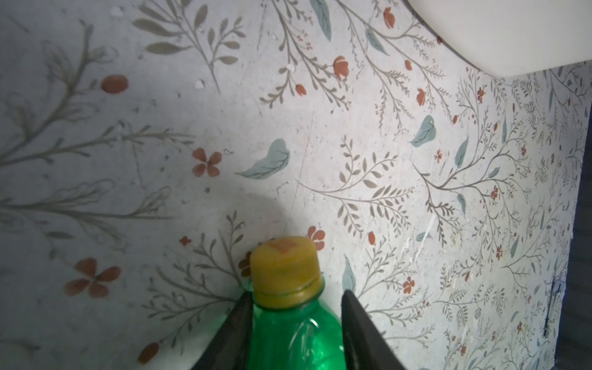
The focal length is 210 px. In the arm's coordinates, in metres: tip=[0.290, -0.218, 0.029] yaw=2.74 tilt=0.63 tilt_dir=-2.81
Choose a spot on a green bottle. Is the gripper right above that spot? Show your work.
Green bottle: pixel (297, 341)
Spot straight below the gripper: (294, 305)
Gap right in the image ≈ -0.005 m
Gap up in the image ≈ -0.005 m
Image right, in the arm's axes = (cos(yaw), sin(yaw)) = (cos(2.74), sin(2.74)) = (-0.920, 0.391)
Image up, in the arm's axes = (-sin(yaw), cos(yaw)) = (-0.391, -0.920)
Move = gap right · image right + gap up · image up = -0.005 · (-0.920, 0.391) + (-0.005) · (-0.391, -0.920) = (0.007, 0.003) m
Goal = tip + move = (0.290, -0.218) + (0.007, 0.003) = (0.297, -0.215) m
Distance to move = √(0.007² + 0.003²) = 0.008 m
Lined up (within 0.02 m)? 0.008 < 0.02, so yes
